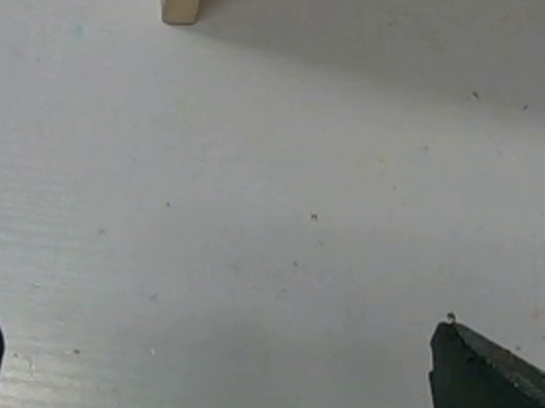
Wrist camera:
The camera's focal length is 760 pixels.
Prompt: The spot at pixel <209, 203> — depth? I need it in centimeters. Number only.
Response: 31.2

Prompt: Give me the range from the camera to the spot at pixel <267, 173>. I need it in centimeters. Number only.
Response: 32.3

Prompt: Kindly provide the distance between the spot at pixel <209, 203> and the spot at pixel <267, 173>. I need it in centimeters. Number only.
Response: 2.9

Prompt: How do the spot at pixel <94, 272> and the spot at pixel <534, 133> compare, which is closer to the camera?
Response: spot at pixel <94, 272>

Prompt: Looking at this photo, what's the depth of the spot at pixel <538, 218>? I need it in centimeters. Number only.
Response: 34.4

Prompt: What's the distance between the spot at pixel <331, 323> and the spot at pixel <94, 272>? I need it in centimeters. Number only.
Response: 9.6

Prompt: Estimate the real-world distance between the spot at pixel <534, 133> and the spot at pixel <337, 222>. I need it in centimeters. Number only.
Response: 11.0

